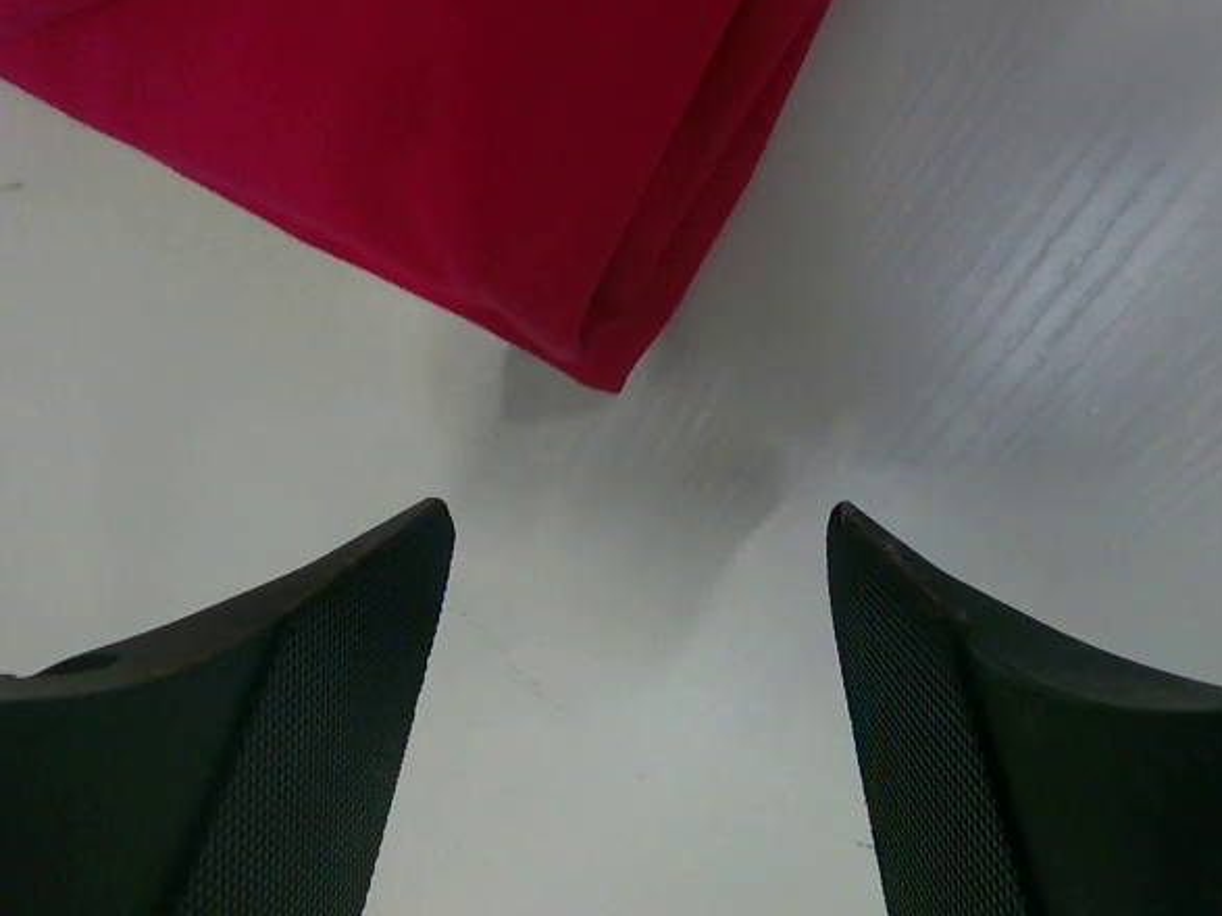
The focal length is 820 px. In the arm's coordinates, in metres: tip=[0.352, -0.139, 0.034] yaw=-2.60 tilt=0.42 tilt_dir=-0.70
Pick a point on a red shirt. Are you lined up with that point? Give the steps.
Red shirt: pixel (479, 125)
Where the gripper would land: (652, 456)
Gap right in the picture ≈ -0.024 m
Gap up in the picture ≈ 0.066 m
Picture right, in the arm's axes = (cos(yaw), sin(yaw)) = (cos(-2.60), sin(-2.60)) = (-0.857, -0.516)
Picture up, in the arm's axes = (-sin(yaw), cos(yaw)) = (0.516, -0.857)
Move = gap right × picture right + gap up × picture up = -0.024 × (-0.857, -0.516) + 0.066 × (0.516, -0.857) = (0.055, -0.044) m
New position = tip + move = (0.352, -0.139) + (0.055, -0.044) = (0.407, -0.183) m
Length of the move = √(0.055² + (-0.044)²) = 0.070 m
Lined up (within 0.02 m)? 0.070 ≥ 0.02, so no
